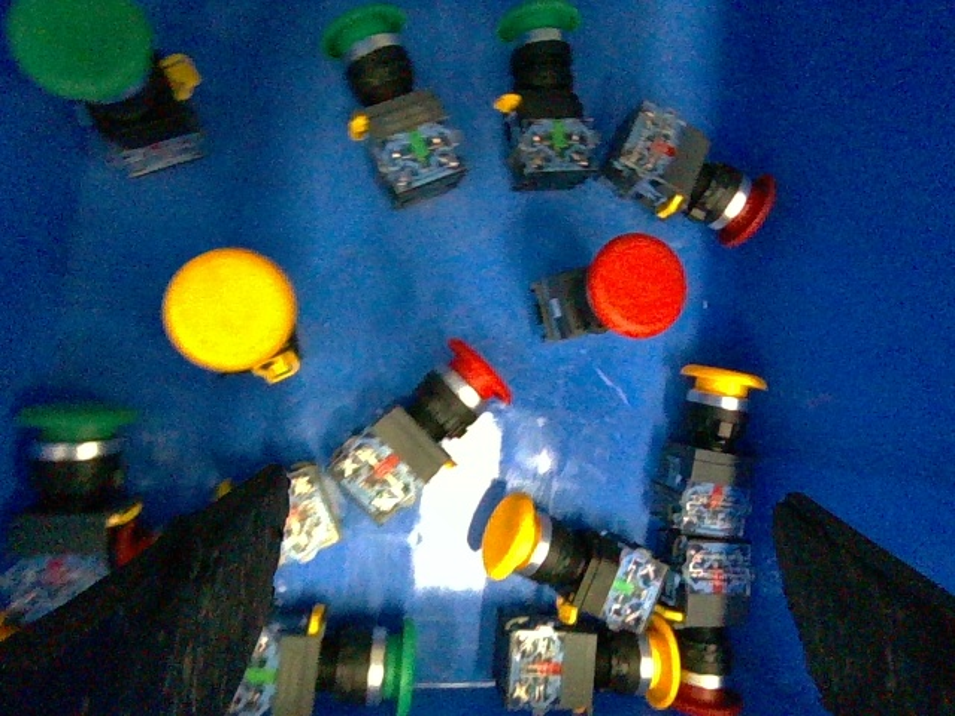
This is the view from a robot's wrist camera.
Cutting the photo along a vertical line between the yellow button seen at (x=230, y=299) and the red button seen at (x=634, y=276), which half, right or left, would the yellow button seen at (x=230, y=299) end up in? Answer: left
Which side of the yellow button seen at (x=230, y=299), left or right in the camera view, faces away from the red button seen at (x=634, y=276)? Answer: left
